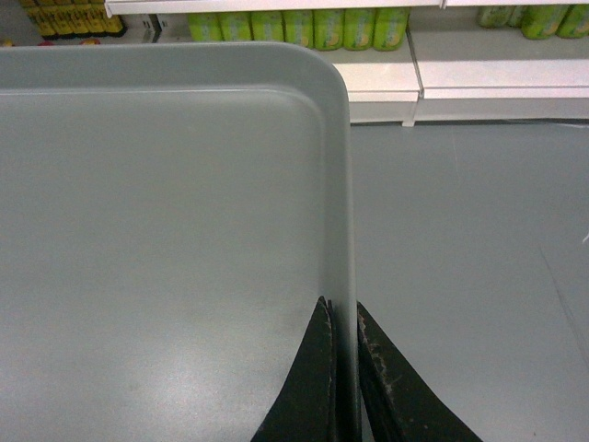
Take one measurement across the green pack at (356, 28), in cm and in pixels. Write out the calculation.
Real size ≈ 9.1 cm
Opposite edges: (345, 28), (373, 29)
Size in the image = √((373 - 345)² + (29 - 28)²) = 28 px
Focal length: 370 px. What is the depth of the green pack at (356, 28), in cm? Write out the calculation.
Depth = focal length × real size / size in the image = 370 × 9.1 / 28 = 120.2 cm
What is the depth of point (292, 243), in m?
0.12
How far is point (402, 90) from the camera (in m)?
1.14
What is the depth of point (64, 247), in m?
0.12
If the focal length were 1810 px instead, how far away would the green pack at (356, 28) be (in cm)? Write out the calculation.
Depth = focal length × real size / size in the image = 1810 × 9.1 / 28 = 588.2 cm
